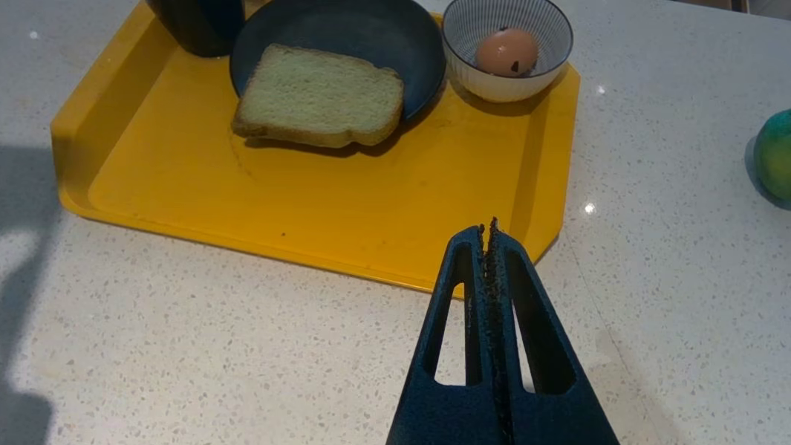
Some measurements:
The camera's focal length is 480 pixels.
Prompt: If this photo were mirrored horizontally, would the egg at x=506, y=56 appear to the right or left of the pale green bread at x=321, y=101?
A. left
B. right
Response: A.

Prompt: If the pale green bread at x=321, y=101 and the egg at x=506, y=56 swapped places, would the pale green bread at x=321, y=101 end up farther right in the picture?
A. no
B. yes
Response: B.

